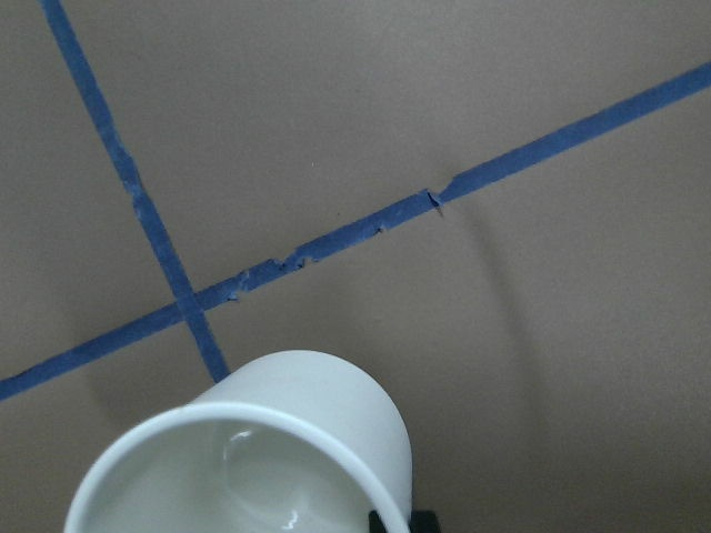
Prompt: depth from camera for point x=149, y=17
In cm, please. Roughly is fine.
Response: 24 cm

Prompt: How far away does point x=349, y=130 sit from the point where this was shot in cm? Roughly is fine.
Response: 23 cm

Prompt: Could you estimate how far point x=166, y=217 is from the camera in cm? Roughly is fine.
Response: 24 cm

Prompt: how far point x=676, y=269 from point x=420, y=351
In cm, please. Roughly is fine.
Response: 12 cm

